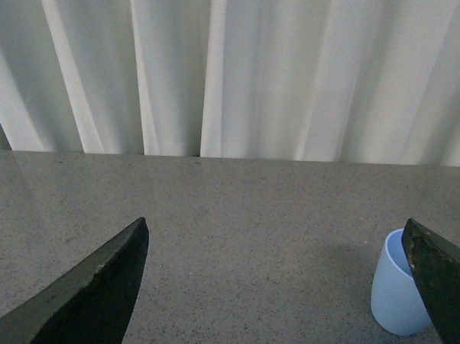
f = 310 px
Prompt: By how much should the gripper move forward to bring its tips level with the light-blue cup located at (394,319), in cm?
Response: About 11.9 cm.

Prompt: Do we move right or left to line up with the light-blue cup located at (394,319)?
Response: Right.

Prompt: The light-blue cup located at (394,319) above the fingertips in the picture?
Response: No.

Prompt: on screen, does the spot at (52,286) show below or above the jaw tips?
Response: Below.

